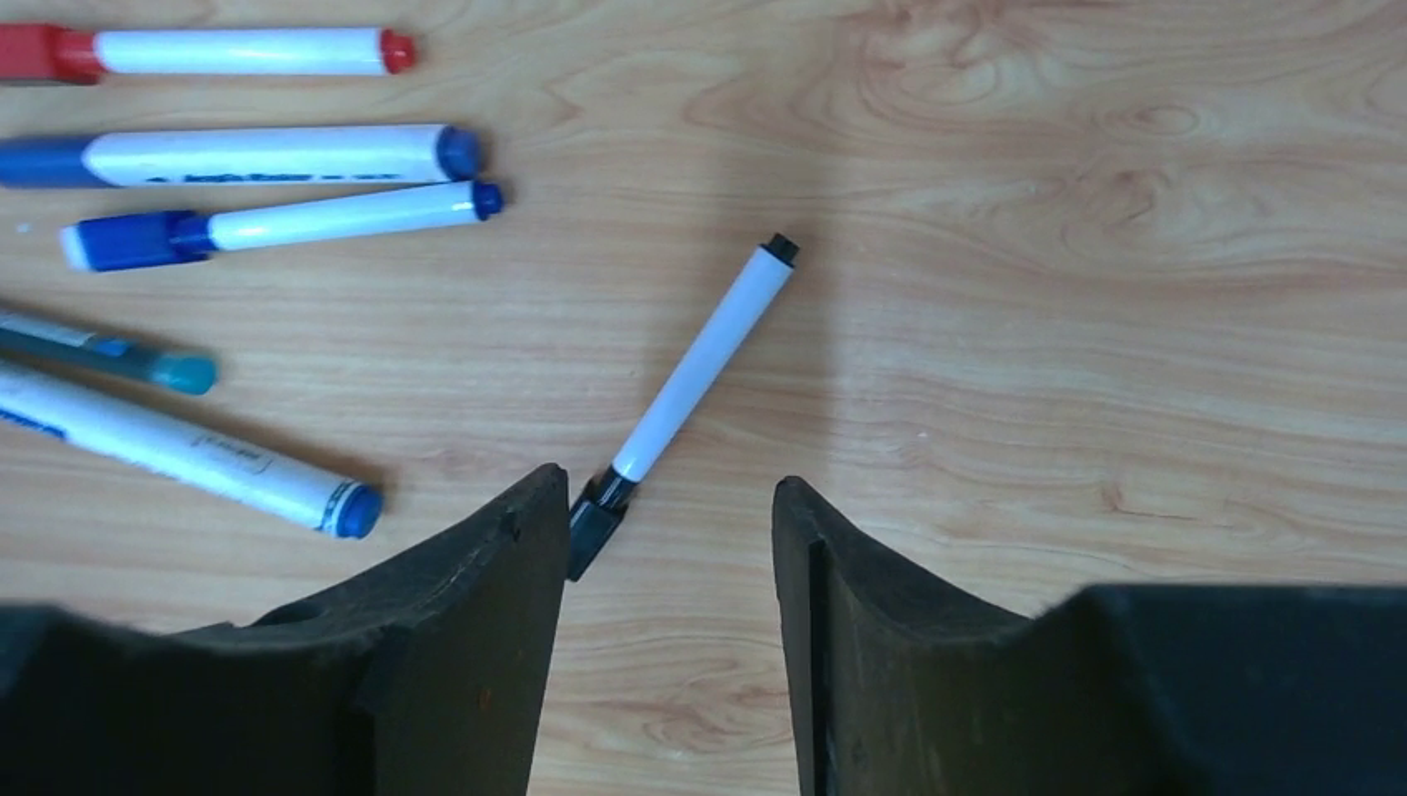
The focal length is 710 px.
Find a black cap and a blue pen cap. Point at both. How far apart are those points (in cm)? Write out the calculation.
Black cap: at (598, 509), depth ≈ 18.5 cm
Blue pen cap: at (148, 239), depth ≈ 17.1 cm
Offset in the image plane ≈ 12.7 cm
Depth offset = 18.5 − 17.1 = 1.4 cm
Total distance = √(offset in the image plane² + depth offset²) = √(12.7² + 1.4²) = 12.8 cm
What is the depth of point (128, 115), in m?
0.174
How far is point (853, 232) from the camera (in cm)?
17.1
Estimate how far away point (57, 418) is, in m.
0.184
